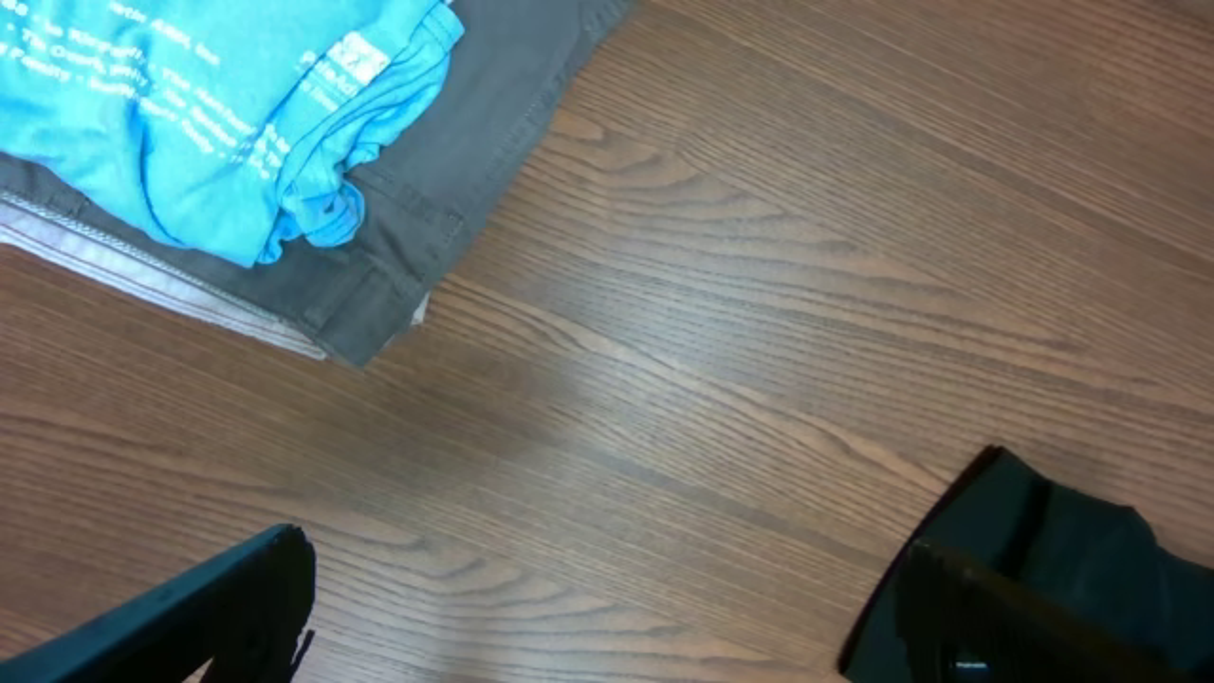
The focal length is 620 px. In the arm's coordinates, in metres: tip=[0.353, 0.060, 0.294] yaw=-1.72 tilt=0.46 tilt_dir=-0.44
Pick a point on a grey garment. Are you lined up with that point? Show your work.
Grey garment: at (344, 293)
Going straight down, the gripper lands at: (539, 385)
Gap right in the image: about -0.099 m
Gap up in the image: about 0.052 m
Image right, in the arm's axes = (cos(yaw), sin(yaw)) = (cos(-1.72), sin(-1.72)) = (-0.149, -0.989)
Image up, in the arm's axes = (-sin(yaw), cos(yaw)) = (0.989, -0.149)
Move = gap right * image right + gap up * image up = -0.099 * (-0.149, -0.989) + 0.052 * (0.989, -0.149) = (0.066, 0.090) m
Goal = tip + move = (0.353, 0.060) + (0.066, 0.090) = (0.419, 0.150) m
Length of the move = sqrt(0.066^2 + 0.090^2) = 0.112 m
Lined up (within 0.02 m)? 0.112 >= 0.02, so no
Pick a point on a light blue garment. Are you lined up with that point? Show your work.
Light blue garment: at (200, 110)
Going straight down, the gripper lands at: (539, 385)
Gap right in the image: about -0.159 m
Gap up in the image: about 0.133 m
Image right, in the arm's axes = (cos(yaw), sin(yaw)) = (cos(-1.72), sin(-1.72)) = (-0.149, -0.989)
Image up, in the arm's axes = (-sin(yaw), cos(yaw)) = (0.989, -0.149)
Move = gap right * image right + gap up * image up = -0.159 * (-0.149, -0.989) + 0.133 * (0.989, -0.149) = (0.155, 0.137) m
Goal = tip + move = (0.353, 0.060) + (0.155, 0.137) = (0.508, 0.197) m
Length of the move = sqrt(0.155^2 + 0.137^2) = 0.207 m
Lined up (within 0.02 m)? 0.207 >= 0.02, so no
